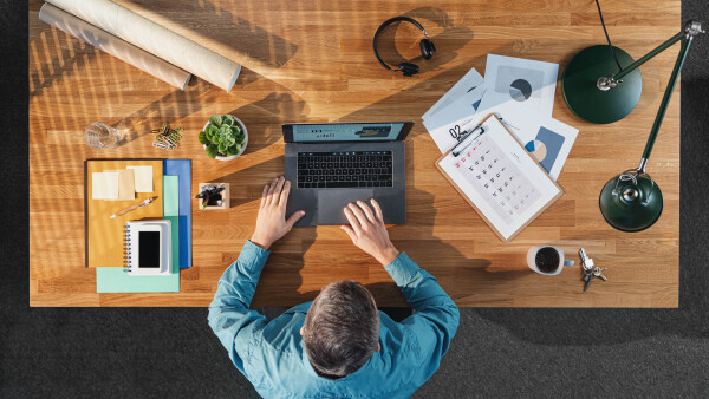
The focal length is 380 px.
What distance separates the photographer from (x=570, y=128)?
135cm

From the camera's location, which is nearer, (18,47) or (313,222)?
(313,222)

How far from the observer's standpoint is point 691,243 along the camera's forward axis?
210 centimetres

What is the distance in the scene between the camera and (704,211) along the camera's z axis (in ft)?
6.89

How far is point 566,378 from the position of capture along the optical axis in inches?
81.1

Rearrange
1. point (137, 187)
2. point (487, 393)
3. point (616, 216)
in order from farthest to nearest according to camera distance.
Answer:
point (487, 393), point (137, 187), point (616, 216)

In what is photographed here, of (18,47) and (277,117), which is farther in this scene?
(18,47)

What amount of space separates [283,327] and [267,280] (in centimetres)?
20

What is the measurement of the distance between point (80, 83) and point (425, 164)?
4.14 feet

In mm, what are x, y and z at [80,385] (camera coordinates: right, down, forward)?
(-1478, 1006, 2078)

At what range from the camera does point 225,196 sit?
133 centimetres

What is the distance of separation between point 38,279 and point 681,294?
3.00 metres

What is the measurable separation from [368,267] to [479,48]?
867 millimetres

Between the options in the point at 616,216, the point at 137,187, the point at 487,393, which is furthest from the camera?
the point at 487,393

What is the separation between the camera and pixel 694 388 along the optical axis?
81.6 inches

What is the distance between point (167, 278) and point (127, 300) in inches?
6.5

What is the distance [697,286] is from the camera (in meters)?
2.09

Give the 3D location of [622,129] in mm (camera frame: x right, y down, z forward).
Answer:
(941, -247, 1353)

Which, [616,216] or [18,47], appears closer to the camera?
[616,216]

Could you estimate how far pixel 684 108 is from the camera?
2.10m

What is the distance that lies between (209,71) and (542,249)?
1307 mm

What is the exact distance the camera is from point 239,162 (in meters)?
1.37

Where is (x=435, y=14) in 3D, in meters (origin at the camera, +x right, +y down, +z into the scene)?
(0.29, -0.65, 1.36)
